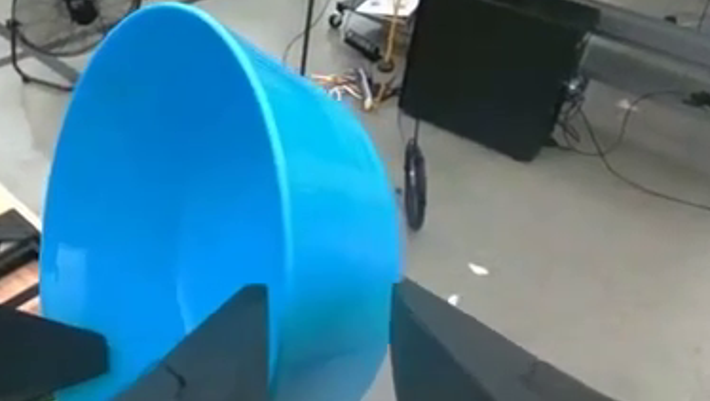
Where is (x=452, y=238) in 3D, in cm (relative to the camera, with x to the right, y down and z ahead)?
(31.3, 12.6, 209.5)

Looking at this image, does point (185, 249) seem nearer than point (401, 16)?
Yes

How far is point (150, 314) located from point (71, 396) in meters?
0.034

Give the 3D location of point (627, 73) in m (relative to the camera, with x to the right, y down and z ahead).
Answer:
(1.036, -0.490, 2.517)

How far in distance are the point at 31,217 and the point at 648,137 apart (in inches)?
98.41

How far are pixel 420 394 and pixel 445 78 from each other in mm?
2433

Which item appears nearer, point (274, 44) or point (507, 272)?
point (507, 272)

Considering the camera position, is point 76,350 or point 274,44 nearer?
point 76,350

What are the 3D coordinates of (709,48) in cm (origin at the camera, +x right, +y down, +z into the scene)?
(119.6, -51.9, 226.2)

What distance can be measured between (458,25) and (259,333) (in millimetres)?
2351

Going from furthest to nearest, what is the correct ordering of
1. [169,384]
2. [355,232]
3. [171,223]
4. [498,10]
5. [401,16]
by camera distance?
1. [401,16]
2. [498,10]
3. [171,223]
4. [355,232]
5. [169,384]

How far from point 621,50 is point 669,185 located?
544 mm

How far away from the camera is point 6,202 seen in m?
0.737

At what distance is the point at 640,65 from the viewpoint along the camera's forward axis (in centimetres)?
247.9

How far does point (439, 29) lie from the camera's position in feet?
7.700

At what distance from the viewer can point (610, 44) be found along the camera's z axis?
97.86 inches

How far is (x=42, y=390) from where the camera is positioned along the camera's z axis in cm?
16.0

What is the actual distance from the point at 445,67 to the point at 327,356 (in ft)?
7.862

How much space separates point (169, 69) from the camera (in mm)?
164

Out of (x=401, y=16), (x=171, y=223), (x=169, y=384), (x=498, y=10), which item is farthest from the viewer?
(x=401, y=16)

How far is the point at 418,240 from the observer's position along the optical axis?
81.16 inches

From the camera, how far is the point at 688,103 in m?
2.486

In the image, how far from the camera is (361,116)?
2.584 meters
